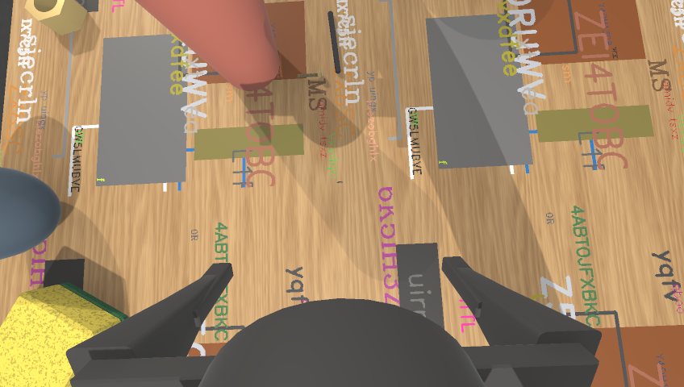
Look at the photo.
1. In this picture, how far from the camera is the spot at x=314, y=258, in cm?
19.9
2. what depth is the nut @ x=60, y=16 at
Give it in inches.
8.2
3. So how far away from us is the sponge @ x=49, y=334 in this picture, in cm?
16.8
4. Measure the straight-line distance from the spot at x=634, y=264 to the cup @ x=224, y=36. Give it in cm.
33.4
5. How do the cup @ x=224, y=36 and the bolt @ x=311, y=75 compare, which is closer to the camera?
cup
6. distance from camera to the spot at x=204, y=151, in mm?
210
